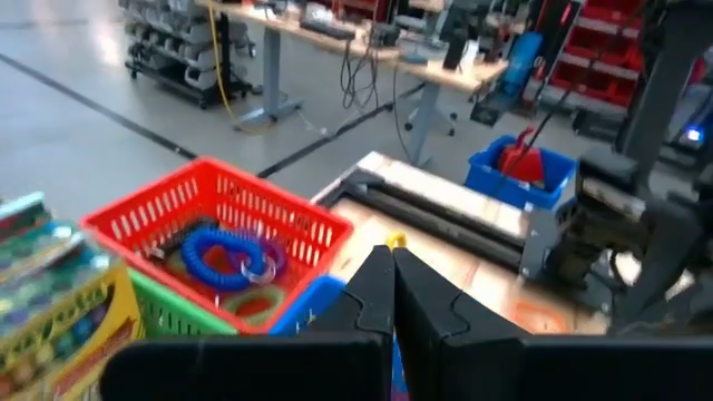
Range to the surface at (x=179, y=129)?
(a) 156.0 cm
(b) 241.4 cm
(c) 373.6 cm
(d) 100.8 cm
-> (b)
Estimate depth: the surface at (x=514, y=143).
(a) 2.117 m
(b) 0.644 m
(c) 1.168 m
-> (a)
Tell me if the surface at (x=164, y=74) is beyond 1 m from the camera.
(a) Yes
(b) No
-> (a)
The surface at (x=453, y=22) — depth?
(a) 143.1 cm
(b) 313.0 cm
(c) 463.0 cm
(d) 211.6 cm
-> (d)
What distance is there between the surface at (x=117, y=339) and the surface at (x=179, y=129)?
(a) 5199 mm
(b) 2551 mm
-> (b)
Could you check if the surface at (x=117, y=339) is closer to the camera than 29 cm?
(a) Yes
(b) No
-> (a)
